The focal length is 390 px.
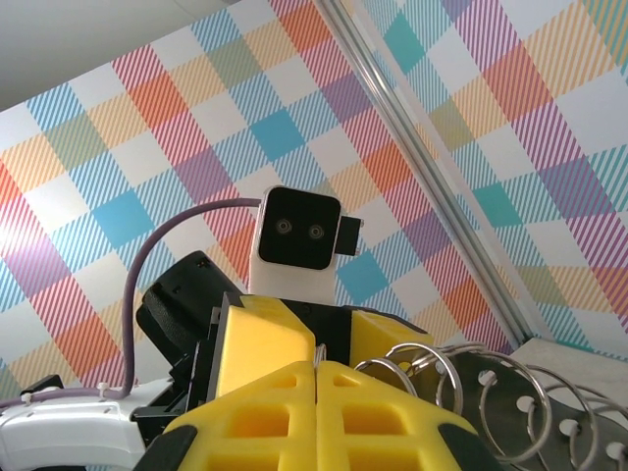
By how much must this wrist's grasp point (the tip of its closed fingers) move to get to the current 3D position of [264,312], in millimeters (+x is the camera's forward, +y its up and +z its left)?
(43, 9, 17)

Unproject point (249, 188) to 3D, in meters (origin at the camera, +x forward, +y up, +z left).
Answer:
(0.789, 0.098, 0.122)

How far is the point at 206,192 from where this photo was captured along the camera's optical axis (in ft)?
2.539

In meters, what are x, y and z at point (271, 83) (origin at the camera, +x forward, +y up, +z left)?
(0.808, 0.322, 0.080)

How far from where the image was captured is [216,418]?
2.57 inches

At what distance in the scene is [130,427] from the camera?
0.939 ft

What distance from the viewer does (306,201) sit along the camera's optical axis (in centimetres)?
20.5

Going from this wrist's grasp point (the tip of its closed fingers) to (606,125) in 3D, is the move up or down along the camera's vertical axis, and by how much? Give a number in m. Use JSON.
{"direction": "up", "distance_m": 0.172}

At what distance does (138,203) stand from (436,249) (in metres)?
0.629

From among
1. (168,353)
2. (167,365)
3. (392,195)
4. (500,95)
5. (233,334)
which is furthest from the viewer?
(392,195)

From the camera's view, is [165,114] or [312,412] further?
[165,114]

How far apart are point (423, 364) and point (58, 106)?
85.5 centimetres

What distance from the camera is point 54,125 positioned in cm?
73.3

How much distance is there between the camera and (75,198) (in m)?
0.732

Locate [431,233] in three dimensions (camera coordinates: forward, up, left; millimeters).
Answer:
(852, 8, -269)

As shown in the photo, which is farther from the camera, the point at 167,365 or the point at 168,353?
the point at 167,365

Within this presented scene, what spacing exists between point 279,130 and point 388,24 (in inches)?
11.42

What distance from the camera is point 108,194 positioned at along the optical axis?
74.2cm

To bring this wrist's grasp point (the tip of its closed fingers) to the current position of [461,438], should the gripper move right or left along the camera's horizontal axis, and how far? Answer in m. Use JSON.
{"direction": "right", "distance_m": 0.022}

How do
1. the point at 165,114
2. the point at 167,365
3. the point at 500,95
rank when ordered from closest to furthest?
the point at 500,95 < the point at 167,365 < the point at 165,114

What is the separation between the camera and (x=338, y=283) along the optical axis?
80.8cm

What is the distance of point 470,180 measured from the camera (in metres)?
0.759

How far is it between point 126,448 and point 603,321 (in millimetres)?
721

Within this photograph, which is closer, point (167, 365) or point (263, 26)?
point (167, 365)

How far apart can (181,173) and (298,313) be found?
64.8 cm

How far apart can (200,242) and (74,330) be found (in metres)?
0.284

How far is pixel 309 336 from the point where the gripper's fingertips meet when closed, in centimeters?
2.6
